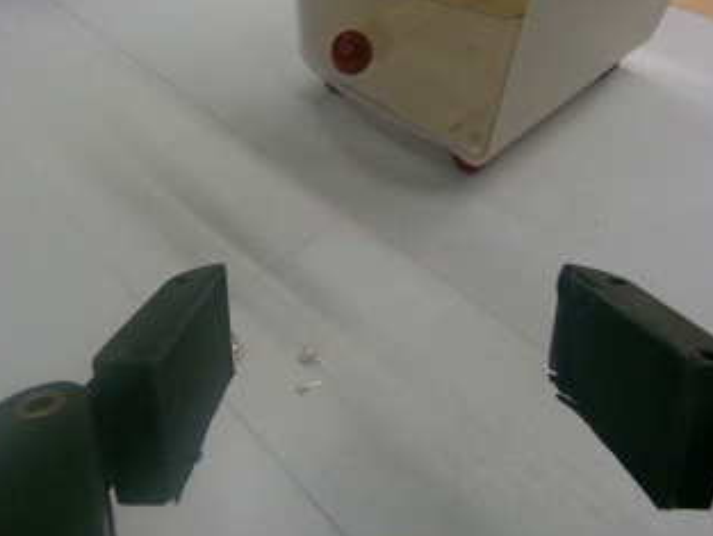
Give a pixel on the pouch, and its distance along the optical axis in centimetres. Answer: I don't see the pouch anywhere in the frame.
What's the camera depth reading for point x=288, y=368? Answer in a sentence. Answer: Measured from the camera, point x=288, y=368 is 17.5 cm away.
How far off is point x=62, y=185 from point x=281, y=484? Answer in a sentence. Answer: From point x=281, y=484 to point x=62, y=185 it is 17.8 cm.
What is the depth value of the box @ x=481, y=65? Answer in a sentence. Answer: The box @ x=481, y=65 has a depth from the camera of 18.3 cm.
